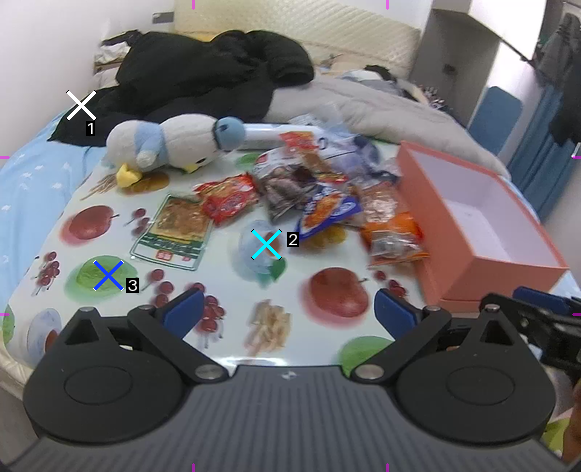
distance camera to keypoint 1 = 54.9 cm
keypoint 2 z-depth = 40.7 cm
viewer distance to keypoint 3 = 30.1 cm
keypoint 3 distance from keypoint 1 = 60.9 cm
